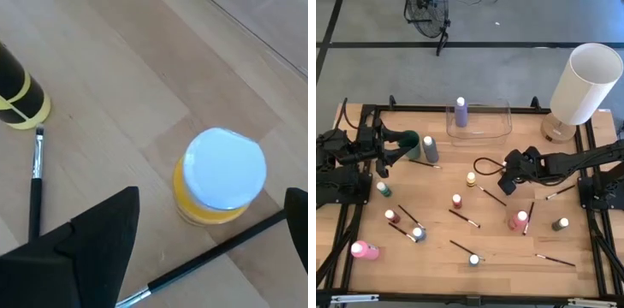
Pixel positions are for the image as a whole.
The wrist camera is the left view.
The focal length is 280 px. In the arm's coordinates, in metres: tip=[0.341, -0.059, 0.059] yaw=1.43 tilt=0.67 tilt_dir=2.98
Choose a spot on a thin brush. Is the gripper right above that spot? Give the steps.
Thin brush: pixel (200, 261)
Going straight down, the gripper lands at: (216, 198)
Error right in the picture ≈ -0.003 m
Error up in the picture ≈ -0.029 m
Picture right, in the arm's axes = (cos(yaw), sin(yaw)) = (cos(1.43), sin(1.43)) = (0.140, 0.990)
Picture up, in the arm's axes = (-sin(yaw), cos(yaw)) = (-0.990, 0.140)
Move = error right × picture right + error up × picture up = -0.003 × (0.140, 0.990) + (-0.029) × (-0.990, 0.140) = (0.028, -0.007) m
Goal = tip + move = (0.341, -0.059) + (0.028, -0.007) = (0.369, -0.066) m
Length of the move = √(0.028² + (-0.007)²) = 0.029 m
Lined up (within 0.02 m)? 0.029 ≥ 0.02, so no
